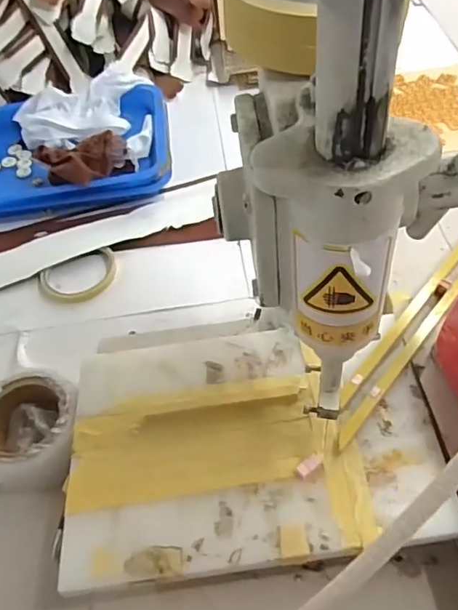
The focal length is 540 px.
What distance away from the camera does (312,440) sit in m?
0.443

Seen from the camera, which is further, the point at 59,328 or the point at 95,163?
the point at 95,163

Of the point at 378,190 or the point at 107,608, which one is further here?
the point at 107,608

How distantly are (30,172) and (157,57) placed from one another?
30.5 cm

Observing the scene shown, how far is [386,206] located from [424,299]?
0.962ft

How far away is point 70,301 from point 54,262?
0.055m

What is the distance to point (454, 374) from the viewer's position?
1.452 feet

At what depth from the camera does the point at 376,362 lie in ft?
1.550

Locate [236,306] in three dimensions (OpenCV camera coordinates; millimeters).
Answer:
(9, 1, 615)

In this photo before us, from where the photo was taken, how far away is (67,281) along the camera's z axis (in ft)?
2.140

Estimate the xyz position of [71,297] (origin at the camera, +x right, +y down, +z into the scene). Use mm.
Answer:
(-181, -10, 642)

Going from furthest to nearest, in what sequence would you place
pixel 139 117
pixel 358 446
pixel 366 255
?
pixel 139 117
pixel 358 446
pixel 366 255

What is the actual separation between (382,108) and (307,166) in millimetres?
40

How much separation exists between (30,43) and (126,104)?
0.663 ft

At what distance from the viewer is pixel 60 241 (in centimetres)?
66.5

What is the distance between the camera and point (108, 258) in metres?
0.660

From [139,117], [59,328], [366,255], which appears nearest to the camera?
[366,255]

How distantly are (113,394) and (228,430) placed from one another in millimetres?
108

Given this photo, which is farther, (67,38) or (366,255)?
(67,38)

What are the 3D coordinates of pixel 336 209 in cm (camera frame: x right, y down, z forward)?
(4.8, -4.3, 24.0)

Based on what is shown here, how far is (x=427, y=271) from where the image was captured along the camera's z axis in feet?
1.773

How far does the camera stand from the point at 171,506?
42.7cm

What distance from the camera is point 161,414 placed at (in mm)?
472
